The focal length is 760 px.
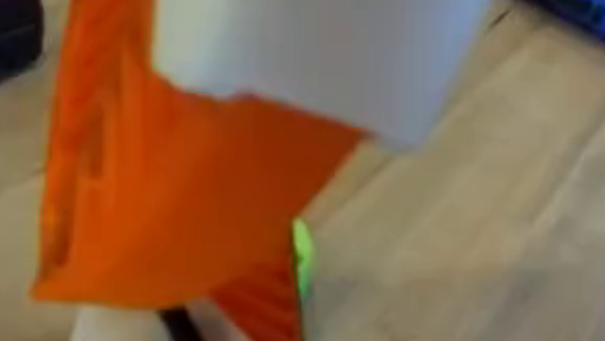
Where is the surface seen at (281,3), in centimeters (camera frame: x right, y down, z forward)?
(-0.2, -2.0, 9.0)

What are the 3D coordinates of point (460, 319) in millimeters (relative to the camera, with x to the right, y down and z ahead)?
(79, 74, 379)

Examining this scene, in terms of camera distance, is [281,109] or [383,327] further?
[383,327]

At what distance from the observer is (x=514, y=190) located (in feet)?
1.543

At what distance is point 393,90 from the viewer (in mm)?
101

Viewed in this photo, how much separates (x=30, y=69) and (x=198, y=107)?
0.419m

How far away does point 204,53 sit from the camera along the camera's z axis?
3.53 inches

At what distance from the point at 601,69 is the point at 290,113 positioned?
22.56 inches

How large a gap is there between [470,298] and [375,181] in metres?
0.096

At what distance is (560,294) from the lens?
0.405 m

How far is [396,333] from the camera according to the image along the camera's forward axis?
36.5 cm

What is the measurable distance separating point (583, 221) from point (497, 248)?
0.228ft

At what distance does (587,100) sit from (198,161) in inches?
20.54

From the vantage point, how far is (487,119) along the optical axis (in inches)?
20.77

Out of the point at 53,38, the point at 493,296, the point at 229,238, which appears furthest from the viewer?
the point at 53,38

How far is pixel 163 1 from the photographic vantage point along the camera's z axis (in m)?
0.099

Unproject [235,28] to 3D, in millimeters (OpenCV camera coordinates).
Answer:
(-8, -17, 89)

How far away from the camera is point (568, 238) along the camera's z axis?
0.443 metres

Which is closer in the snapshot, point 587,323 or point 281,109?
point 281,109

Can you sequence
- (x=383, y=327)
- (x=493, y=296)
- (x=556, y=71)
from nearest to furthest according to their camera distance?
1. (x=383, y=327)
2. (x=493, y=296)
3. (x=556, y=71)

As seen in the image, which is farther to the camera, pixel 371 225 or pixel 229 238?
pixel 371 225

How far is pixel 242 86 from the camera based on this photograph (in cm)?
9.3

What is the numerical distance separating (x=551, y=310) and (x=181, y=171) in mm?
330
